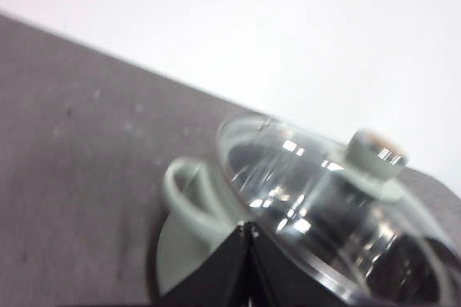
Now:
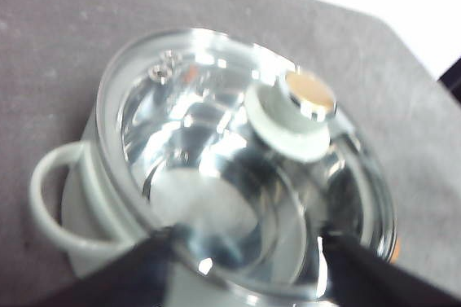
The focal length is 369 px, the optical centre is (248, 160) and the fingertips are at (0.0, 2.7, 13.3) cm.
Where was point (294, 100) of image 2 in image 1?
[372, 148]
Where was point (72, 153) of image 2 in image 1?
[191, 169]
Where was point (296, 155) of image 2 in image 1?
[375, 191]
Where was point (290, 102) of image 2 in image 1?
[369, 150]
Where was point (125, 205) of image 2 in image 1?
[232, 192]
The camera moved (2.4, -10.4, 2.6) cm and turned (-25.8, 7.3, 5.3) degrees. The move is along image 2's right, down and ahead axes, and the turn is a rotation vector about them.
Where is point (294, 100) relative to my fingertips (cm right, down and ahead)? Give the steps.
Same point in image 1: (372, 148)
Lens distortion: small
With the camera's turn undone = (372, 148) rotated by (25.8, -7.3, -5.3) degrees = (324, -41)
Disparity in y = -41 - 100 = -141 px
Pixels from centre = -41 - 160 = -201 px
Depth = (focal length * move down - pixels from centre * move ahead) / disparity = (369 * (-10.4) - (-201) * 2.6) / (-141) = (-3837.6 - (-522.6)) / (-141) = -3315 / (-141) = 23.5 cm
Right of the camera = (x - centre x) * depth / focal length = (294 - 248) * 23.5 / 369 = 2.9 cm
Down from the camera = (y - centre y) * depth / focal length = (100 - 160) * 23.5 / 369 = -3.8 cm
Offset = (right, down, depth) - fingertips = (2.9, -3.8, 23.5) - (0.0, 2.7, 13.3) = (2.9, -6.5, 10.2) cm
Would the fingertips close on that exact spot? no
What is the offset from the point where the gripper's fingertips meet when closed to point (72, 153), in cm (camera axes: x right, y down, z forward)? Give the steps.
Same point in image 1: (191, 169)
Lens distortion: small
With the camera's turn undone = (191, 169) rotated by (25.8, -7.3, -5.3) degrees = (126, -1)
Disparity in y = -1 - 153 = -154 px
Pixels from centre = -1 - 160 = -161 px
Depth = (focal length * move down - pixels from centre * move ahead) / disparity = (369 * (-10.4) - (-161) * 2.6) / (-154) = (-3837.6 - (-418.6)) / (-154) = -3419 / (-154) = 22.2 cm
Right of the camera = (x - centre x) * depth / focal length = (72 - 248) * 22.2 / 369 = -10.6 cm
Down from the camera = (y - centre y) * depth / focal length = (153 - 160) * 22.2 / 369 = -0.4 cm
Offset = (right, down, depth) - fingertips = (-10.6, -0.4, 22.2) - (0.0, 2.7, 13.3) = (-10.6, -3.1, 8.9) cm
Would the fingertips close on that exact spot? no
